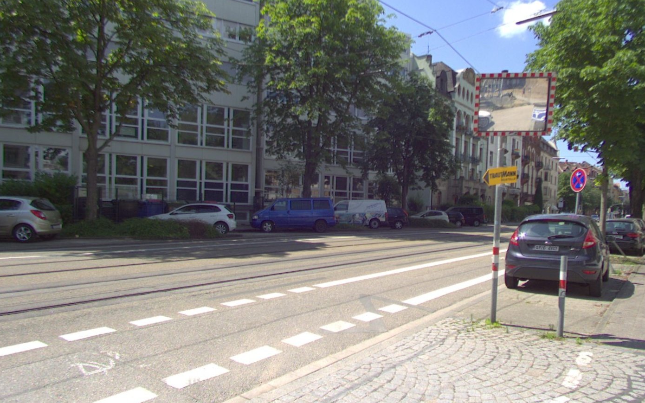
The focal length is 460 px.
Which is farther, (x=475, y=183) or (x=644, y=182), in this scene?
(x=475, y=183)

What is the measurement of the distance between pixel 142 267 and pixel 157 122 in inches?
1077

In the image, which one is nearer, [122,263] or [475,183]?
[122,263]

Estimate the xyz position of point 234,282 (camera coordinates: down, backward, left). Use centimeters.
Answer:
(151, -891, 169)

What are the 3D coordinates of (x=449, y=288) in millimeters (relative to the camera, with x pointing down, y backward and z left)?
(1696, -9102, -2544)

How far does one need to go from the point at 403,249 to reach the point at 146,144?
19.9 m

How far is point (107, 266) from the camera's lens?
1068cm

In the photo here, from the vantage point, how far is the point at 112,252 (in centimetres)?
1455

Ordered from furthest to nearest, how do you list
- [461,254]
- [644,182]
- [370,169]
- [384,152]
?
[370,169]
[384,152]
[644,182]
[461,254]

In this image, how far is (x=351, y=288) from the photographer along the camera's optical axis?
8.63m

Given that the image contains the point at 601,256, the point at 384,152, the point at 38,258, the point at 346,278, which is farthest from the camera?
the point at 384,152

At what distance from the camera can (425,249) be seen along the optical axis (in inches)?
745

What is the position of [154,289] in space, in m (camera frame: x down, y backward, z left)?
(1.43, -7.80, 2.79)

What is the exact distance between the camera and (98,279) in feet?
28.1

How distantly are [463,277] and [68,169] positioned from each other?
28484mm

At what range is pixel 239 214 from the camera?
33.3 m

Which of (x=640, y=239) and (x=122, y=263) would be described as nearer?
(x=122, y=263)

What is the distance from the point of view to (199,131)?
31.9 meters

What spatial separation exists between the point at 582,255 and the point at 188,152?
90.4ft

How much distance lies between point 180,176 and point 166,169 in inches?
188

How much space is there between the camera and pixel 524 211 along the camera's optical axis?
78323 millimetres

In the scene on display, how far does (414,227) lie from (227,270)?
29470mm

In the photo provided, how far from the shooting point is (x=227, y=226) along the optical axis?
20636mm
